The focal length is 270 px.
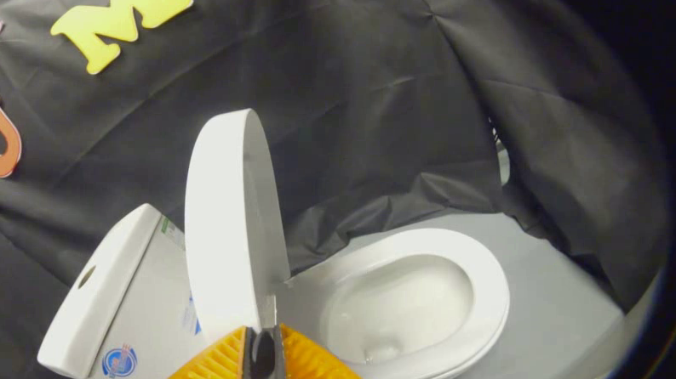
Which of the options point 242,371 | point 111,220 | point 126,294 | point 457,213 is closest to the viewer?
point 242,371

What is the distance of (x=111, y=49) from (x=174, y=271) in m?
0.786

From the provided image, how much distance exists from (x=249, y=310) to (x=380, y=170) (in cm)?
104.7

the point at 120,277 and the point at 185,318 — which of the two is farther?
the point at 185,318

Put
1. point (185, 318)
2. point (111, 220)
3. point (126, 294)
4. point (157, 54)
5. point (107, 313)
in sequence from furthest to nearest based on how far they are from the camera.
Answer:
point (111, 220)
point (157, 54)
point (185, 318)
point (126, 294)
point (107, 313)

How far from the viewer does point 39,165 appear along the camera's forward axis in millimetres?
530

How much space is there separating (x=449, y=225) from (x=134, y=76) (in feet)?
4.257

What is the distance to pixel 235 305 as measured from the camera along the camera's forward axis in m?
0.122

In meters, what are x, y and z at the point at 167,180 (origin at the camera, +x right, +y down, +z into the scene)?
(-0.587, -0.050, 0.825)

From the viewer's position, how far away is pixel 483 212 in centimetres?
106.7

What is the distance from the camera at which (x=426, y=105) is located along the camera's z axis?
0.981m

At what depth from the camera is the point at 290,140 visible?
95.7 cm

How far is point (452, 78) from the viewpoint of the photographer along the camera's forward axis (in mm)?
875

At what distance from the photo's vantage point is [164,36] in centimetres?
58.3

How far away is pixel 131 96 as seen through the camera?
63.0 cm

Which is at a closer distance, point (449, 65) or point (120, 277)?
point (120, 277)

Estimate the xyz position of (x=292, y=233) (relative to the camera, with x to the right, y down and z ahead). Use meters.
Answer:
(-0.194, 0.217, 1.162)

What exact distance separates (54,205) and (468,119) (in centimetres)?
167.7

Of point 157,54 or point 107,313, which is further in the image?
point 157,54

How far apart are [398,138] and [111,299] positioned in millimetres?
1065

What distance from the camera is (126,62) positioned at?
22.16 inches

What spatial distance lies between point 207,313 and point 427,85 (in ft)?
3.469

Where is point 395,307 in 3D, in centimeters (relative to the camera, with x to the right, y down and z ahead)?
(14.0, 28.2, 53.7)
